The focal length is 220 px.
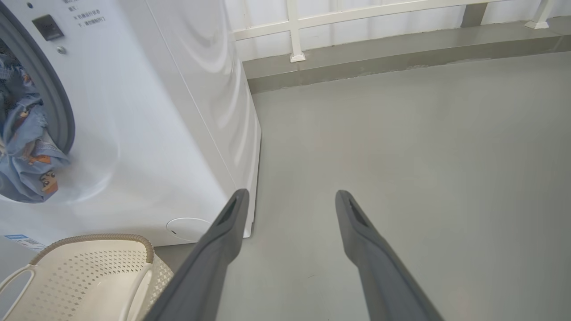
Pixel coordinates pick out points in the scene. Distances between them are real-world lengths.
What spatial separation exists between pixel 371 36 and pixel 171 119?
1121 millimetres

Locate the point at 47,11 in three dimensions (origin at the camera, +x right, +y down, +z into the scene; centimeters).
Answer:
(-23.2, -14.5, 19.6)

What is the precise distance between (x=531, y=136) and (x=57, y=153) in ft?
3.399

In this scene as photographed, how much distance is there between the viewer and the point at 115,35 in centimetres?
20.0

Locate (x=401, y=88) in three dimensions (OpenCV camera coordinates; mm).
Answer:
(443, -271, 831)

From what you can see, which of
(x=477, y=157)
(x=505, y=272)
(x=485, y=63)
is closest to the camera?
(x=505, y=272)

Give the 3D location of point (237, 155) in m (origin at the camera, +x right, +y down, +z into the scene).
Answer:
(-0.101, -0.008, 0.466)

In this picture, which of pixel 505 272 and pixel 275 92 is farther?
pixel 275 92

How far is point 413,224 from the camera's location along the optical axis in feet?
1.494

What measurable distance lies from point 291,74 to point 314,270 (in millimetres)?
778

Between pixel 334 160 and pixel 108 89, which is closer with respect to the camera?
pixel 108 89

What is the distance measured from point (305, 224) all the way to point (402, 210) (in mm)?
216

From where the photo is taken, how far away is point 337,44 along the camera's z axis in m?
1.085

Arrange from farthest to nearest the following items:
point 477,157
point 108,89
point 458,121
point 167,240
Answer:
point 458,121
point 477,157
point 167,240
point 108,89

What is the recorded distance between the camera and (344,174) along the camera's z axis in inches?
23.11

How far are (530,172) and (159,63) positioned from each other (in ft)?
2.506

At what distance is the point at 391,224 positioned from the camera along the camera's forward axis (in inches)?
18.28

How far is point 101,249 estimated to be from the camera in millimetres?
436

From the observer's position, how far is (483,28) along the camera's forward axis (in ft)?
3.202

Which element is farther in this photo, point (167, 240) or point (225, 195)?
point (167, 240)

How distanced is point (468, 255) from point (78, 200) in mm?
716

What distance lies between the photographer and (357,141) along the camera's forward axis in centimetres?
66.6

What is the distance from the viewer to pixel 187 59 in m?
0.292
